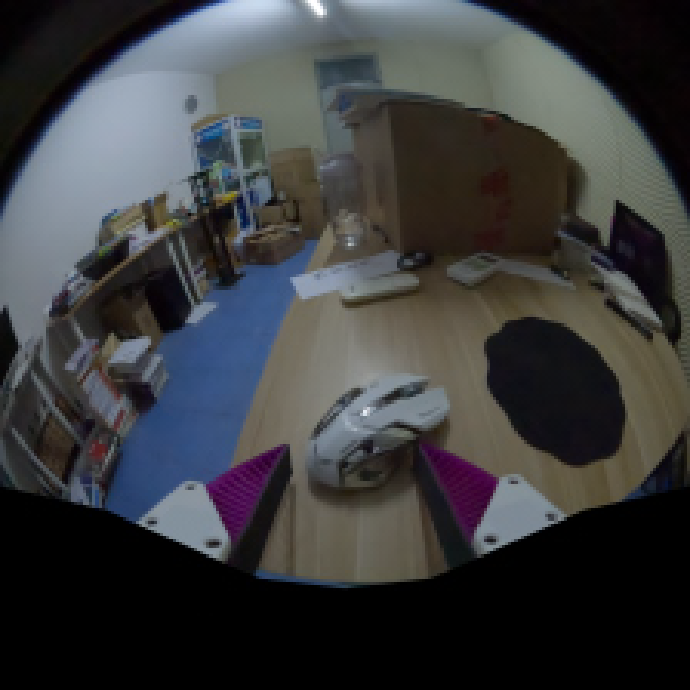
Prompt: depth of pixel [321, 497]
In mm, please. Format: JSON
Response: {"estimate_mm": 180}

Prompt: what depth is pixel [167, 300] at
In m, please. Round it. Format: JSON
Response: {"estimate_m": 1.72}

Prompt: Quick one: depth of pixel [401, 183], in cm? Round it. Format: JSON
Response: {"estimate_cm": 40}

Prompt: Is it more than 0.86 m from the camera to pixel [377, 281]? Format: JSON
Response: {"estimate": false}

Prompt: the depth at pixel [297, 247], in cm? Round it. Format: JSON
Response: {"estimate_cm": 276}

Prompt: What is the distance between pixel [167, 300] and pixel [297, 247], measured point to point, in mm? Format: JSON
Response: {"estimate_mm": 1509}

